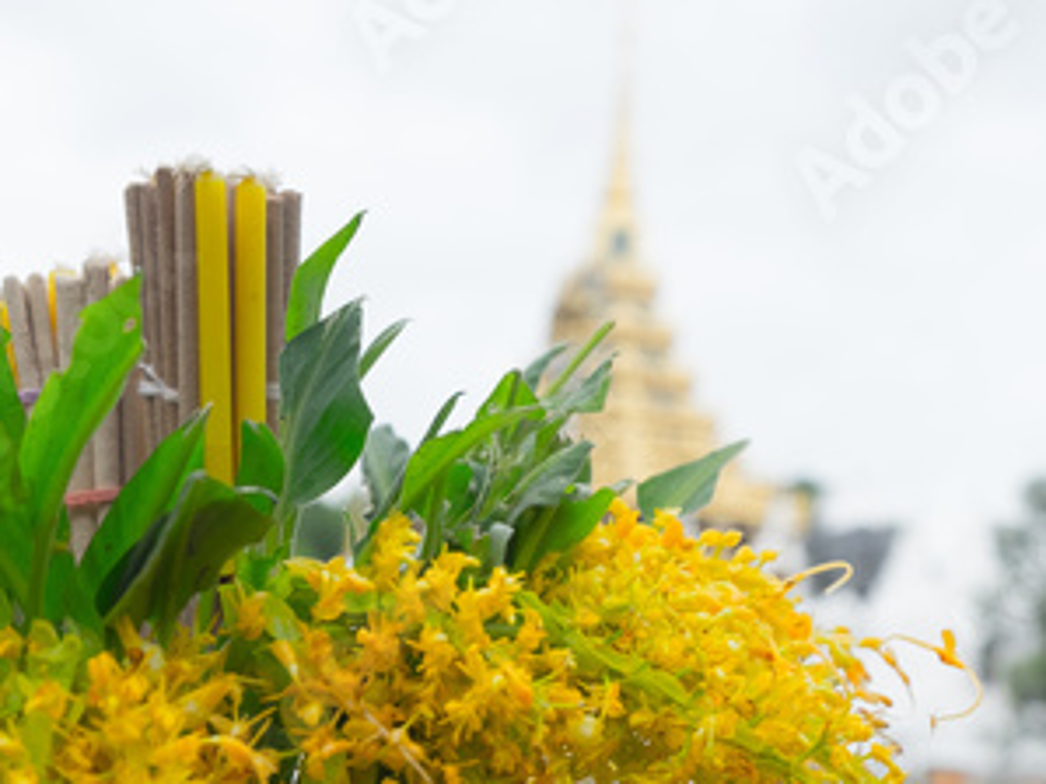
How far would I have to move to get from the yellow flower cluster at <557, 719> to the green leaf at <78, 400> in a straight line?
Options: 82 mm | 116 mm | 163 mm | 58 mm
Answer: 116 mm
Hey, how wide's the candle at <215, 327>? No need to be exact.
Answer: 7 mm
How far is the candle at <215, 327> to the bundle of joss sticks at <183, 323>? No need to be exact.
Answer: 7 mm
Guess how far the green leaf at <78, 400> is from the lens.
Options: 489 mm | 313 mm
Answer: 489 mm
